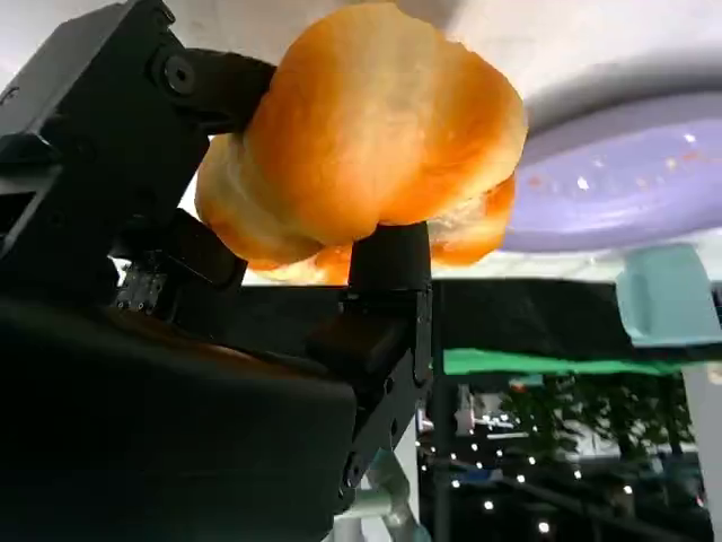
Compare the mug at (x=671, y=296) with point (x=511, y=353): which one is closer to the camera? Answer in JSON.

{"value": "mug at (x=671, y=296)"}

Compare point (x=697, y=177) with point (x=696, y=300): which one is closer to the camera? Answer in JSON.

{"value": "point (x=697, y=177)"}

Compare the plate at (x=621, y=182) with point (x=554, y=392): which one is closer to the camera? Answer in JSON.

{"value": "plate at (x=621, y=182)"}

